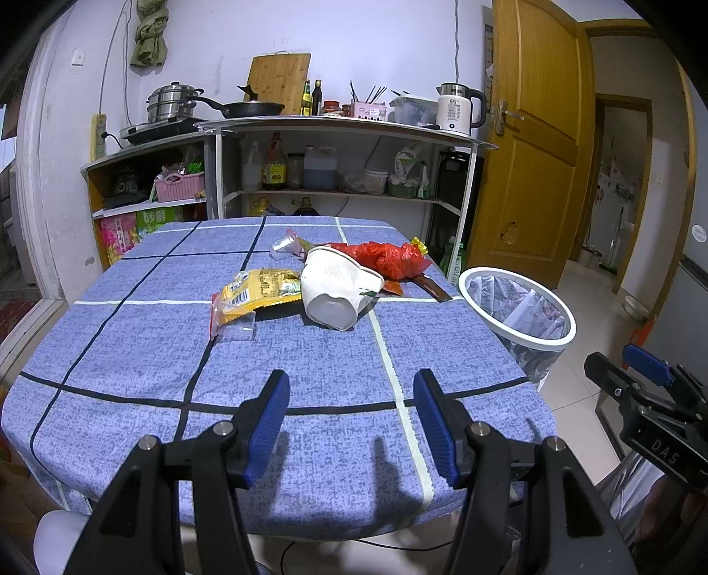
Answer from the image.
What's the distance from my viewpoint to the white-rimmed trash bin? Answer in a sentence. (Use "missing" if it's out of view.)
That's 49.2 cm.

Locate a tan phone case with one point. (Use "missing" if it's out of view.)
missing

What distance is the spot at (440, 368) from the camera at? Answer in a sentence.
Its depth is about 23.6 cm.

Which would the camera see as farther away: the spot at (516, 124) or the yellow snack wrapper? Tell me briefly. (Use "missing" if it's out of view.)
Probably the spot at (516, 124).

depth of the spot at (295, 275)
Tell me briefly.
Depth: 29.8 cm.

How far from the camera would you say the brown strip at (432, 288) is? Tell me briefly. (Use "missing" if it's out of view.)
Roughly 35.7 cm from the viewpoint.

